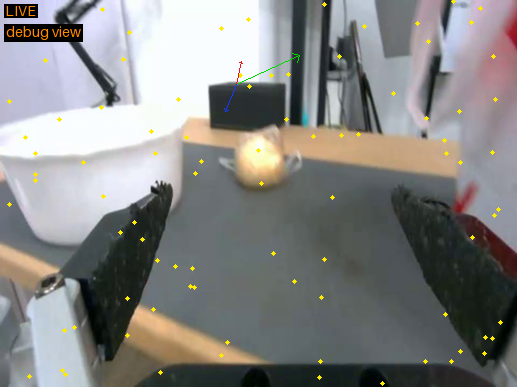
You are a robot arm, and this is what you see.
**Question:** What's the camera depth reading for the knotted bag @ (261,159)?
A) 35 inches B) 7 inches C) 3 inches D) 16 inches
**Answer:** D

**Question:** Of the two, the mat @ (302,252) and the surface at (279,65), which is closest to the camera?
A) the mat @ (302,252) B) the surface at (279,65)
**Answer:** A

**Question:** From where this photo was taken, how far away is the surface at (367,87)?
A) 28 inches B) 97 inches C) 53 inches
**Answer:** B

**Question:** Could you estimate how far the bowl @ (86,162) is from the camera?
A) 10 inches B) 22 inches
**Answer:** A

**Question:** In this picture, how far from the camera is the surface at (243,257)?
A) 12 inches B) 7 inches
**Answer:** A

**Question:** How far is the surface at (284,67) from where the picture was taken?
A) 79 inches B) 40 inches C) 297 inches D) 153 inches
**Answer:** B

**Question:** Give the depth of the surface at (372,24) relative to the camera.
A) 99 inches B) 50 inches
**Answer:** A

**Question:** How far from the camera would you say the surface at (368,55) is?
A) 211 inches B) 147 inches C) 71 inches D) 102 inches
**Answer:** D

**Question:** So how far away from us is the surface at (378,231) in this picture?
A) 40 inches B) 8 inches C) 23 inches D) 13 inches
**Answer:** D

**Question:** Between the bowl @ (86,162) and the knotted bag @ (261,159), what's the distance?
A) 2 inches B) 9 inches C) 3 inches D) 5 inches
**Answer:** B

